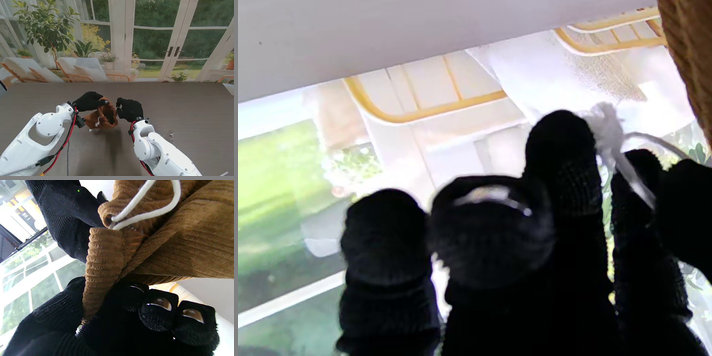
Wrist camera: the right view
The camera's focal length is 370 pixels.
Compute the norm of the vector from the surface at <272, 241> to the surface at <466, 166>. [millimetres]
Straight line: 218 mm.
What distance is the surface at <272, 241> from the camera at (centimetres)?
I'd estimate 42.3 cm.
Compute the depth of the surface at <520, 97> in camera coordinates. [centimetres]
Roughly 49.2 cm.
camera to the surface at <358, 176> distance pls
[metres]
It's roughly 0.446 m from the lens.
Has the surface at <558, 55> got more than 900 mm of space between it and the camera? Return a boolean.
False
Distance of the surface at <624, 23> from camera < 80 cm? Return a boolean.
True
